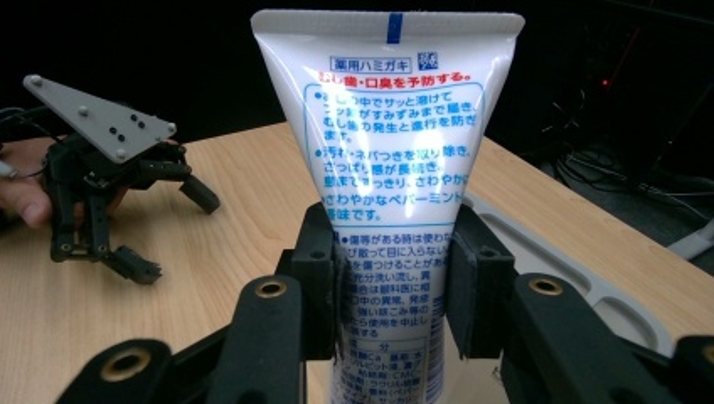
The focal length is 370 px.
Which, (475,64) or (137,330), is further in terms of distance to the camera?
(137,330)

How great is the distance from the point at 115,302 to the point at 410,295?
11.94 inches

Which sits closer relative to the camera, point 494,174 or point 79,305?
point 79,305

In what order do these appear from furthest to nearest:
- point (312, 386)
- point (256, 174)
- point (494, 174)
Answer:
point (494, 174)
point (256, 174)
point (312, 386)

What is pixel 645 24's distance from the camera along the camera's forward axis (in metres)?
0.881

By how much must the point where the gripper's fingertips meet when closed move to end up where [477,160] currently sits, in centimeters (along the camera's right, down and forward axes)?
(15.4, -6.2, 38.1)

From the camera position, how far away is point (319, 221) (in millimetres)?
86

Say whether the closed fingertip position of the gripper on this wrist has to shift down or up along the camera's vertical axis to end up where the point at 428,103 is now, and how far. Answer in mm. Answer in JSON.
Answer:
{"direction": "up", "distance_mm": 28}

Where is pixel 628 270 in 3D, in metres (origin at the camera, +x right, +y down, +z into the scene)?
(0.265, 0.067, 0.354)

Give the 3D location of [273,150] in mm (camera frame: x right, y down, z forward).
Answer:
(-109, -67, 481)

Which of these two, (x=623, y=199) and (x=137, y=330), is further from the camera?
(x=623, y=199)

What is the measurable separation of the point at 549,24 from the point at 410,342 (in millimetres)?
1582

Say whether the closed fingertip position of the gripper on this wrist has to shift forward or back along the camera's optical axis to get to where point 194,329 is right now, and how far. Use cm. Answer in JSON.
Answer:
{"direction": "forward", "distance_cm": 16.8}

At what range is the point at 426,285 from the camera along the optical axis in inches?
3.22

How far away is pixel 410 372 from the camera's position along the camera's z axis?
0.282 ft

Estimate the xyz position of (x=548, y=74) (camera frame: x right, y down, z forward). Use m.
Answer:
(0.773, -0.512, 1.468)

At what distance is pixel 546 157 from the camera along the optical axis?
5.664ft

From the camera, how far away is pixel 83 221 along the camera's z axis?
0.940 ft

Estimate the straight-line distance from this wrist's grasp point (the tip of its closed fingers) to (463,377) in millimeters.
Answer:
126

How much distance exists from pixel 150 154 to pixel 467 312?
0.344m

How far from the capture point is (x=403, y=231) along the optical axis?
79mm

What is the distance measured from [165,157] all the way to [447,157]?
34.3 cm

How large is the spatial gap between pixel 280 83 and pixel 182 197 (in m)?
0.363

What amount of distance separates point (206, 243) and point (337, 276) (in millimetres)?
306

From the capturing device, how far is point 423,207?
3.09 inches

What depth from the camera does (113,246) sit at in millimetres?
339

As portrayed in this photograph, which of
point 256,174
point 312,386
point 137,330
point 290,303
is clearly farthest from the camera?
point 256,174
